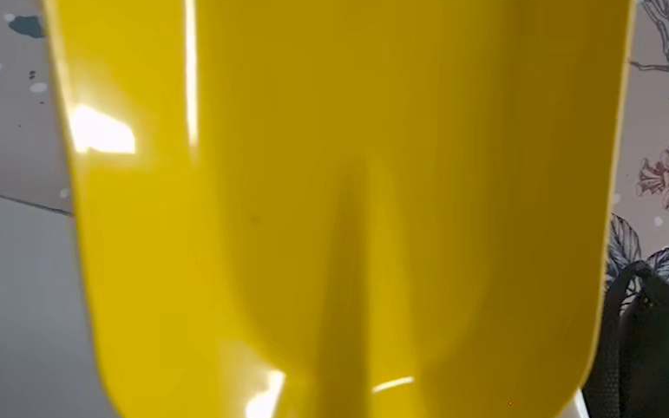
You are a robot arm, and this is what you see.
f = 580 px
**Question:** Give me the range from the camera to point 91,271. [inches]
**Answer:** 3.4in

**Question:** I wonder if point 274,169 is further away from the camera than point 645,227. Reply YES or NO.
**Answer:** NO

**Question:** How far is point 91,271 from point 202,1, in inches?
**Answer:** 1.4in

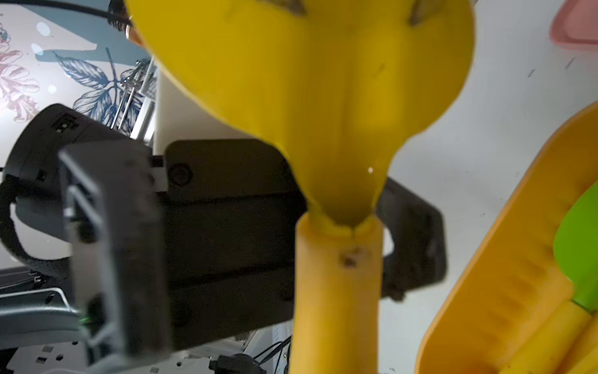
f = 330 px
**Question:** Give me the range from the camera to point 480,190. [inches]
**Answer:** 12.8in

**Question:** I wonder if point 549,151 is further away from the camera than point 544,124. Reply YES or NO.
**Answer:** NO

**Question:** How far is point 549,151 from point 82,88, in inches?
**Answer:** 25.4in

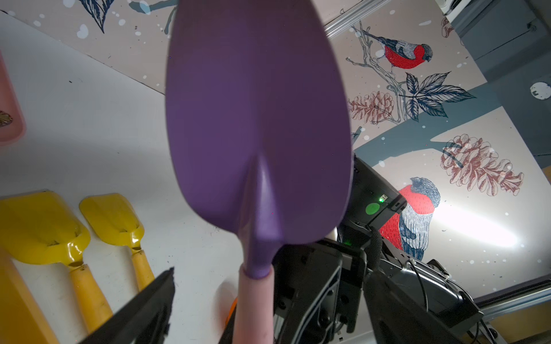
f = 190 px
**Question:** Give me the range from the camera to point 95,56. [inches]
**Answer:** 17.4in

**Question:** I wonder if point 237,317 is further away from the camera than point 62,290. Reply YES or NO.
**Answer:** NO

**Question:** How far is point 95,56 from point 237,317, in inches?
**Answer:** 24.0in

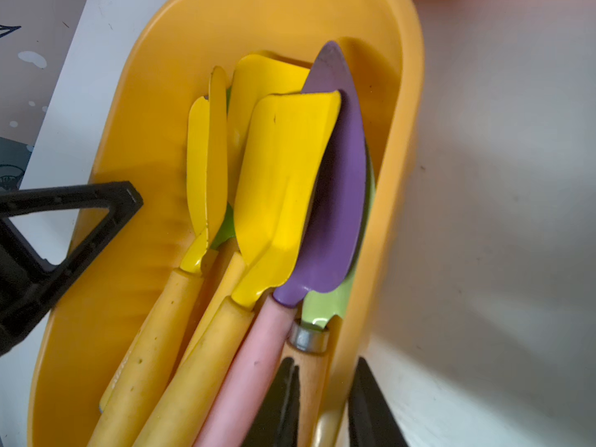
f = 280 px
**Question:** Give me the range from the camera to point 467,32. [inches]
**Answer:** 4.9in

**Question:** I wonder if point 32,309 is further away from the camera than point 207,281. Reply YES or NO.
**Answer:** NO

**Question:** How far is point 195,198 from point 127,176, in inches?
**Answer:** 1.4in

